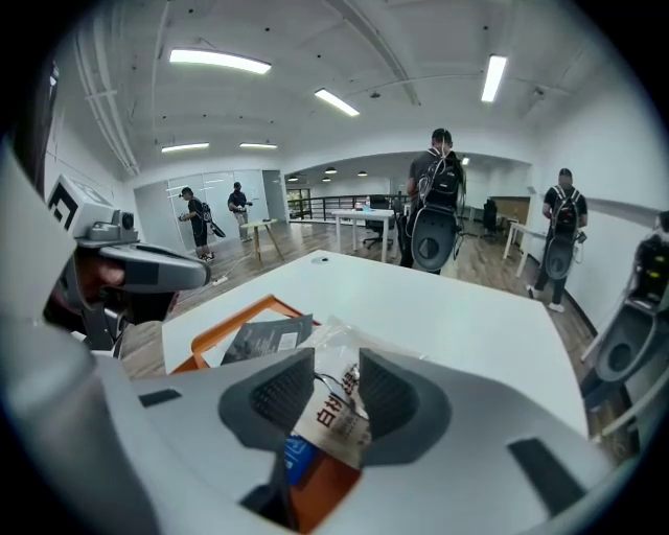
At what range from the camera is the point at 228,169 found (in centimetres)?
399.1

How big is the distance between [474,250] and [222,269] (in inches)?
192.73

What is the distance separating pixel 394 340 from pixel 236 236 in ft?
19.245

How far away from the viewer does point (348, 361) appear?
112 millimetres

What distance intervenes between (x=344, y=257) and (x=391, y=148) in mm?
4277

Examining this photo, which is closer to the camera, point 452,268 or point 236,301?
point 236,301

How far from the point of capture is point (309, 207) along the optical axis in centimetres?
542.8

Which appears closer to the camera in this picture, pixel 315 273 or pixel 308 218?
pixel 315 273

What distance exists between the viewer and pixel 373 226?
2764mm

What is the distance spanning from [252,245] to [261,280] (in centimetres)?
386.3

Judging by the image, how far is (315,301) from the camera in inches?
13.77

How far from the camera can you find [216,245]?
4.214 meters

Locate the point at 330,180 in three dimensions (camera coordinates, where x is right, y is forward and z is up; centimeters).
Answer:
(-21.2, 517.9, 324.6)

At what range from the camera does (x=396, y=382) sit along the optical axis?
63 millimetres

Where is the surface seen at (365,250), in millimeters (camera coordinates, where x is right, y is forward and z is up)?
(507, 2760, 369)

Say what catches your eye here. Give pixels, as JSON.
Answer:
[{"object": "clear packet", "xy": [336, 409]}]

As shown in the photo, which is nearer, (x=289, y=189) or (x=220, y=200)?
(x=220, y=200)

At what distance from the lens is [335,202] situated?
17.046ft
